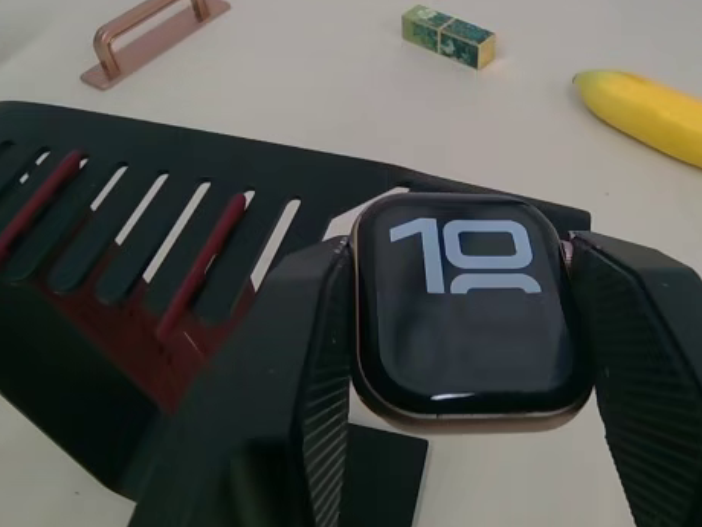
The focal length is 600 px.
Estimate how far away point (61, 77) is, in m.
0.450
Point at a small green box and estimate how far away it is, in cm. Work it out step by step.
Location: (443, 34)
Opposite edges: (404, 18), (493, 54)
Span in the image = √((493 − 404)² + (54 − 18)²) = 96 px
Actual span ≈ 7.5 cm
Depth = focal length × actual span / span in the image = 600 × 7.5 / 96 = 46.9 cm
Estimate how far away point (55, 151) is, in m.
0.151
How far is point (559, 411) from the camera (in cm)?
8.4
